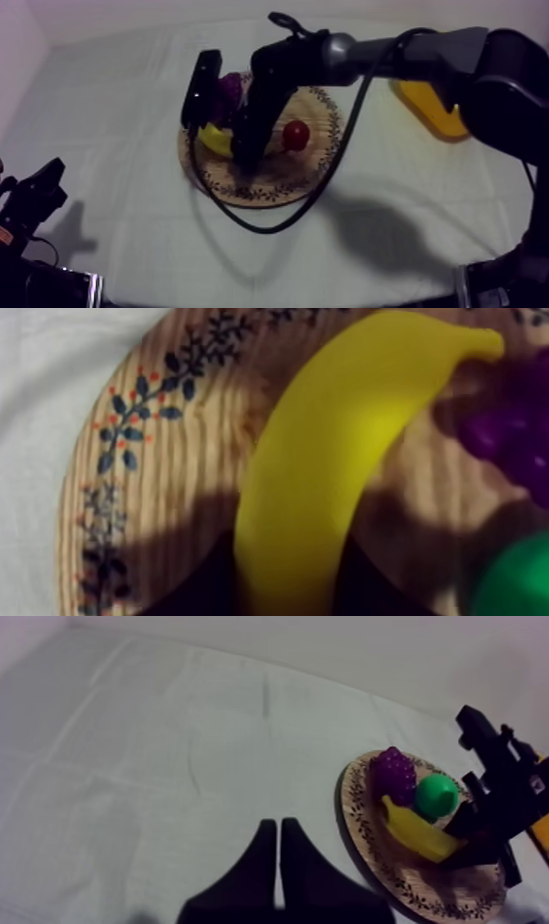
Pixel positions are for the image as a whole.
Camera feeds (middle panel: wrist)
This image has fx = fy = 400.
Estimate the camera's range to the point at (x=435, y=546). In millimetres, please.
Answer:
142 millimetres
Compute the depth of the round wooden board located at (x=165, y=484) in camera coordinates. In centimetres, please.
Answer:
13.6 centimetres
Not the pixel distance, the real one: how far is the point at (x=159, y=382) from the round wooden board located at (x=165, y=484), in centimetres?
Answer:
3.6 centimetres
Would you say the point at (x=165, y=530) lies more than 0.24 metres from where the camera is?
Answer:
No
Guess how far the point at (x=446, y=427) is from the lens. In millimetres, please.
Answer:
140 millimetres
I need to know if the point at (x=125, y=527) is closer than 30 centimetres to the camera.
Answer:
Yes
